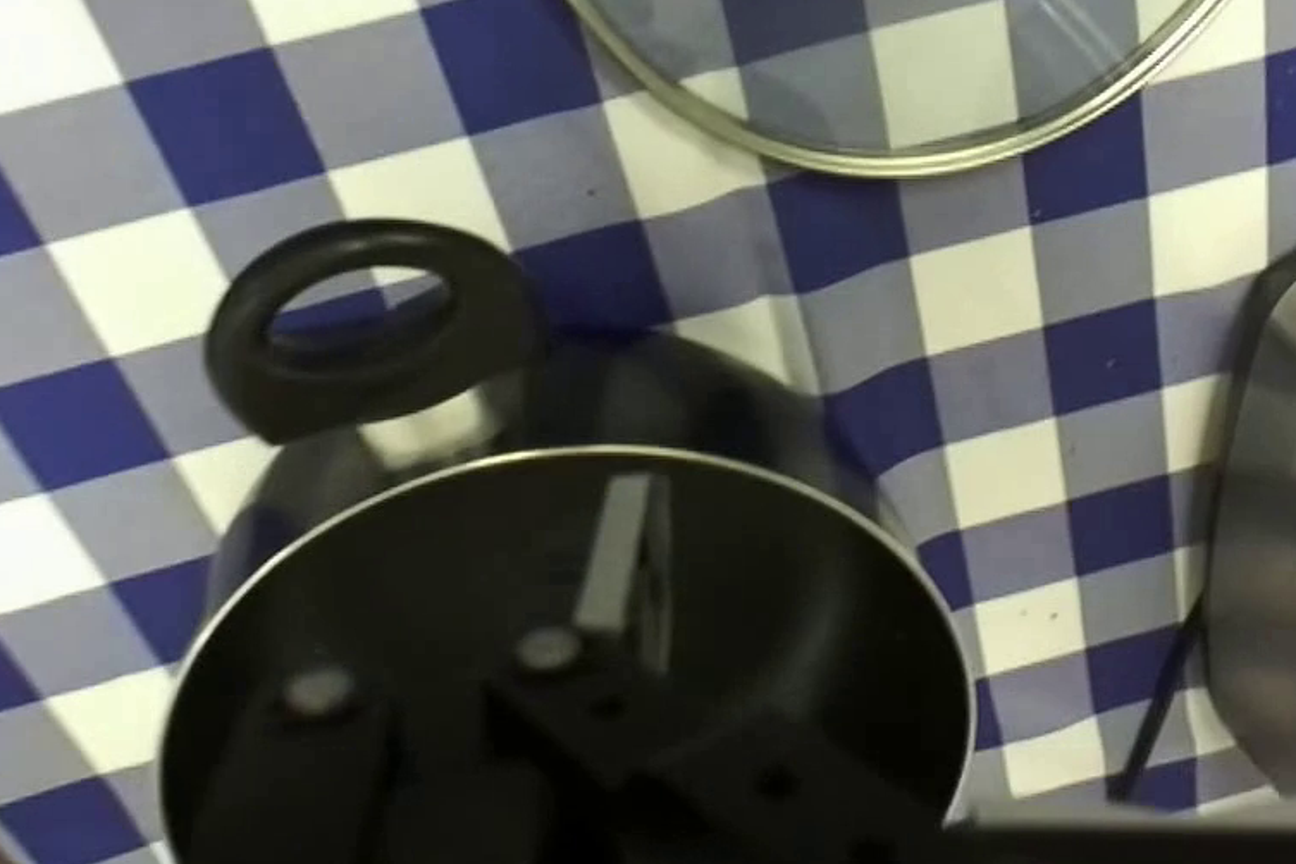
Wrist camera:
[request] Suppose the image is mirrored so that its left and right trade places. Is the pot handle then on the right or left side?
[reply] Right.
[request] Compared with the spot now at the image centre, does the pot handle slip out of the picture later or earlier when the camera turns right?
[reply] Earlier.
